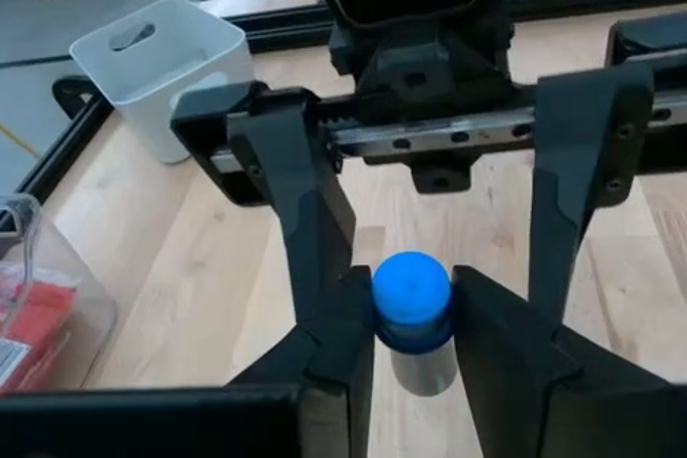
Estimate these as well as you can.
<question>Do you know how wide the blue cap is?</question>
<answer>15 mm</answer>
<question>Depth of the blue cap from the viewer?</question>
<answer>96 mm</answer>
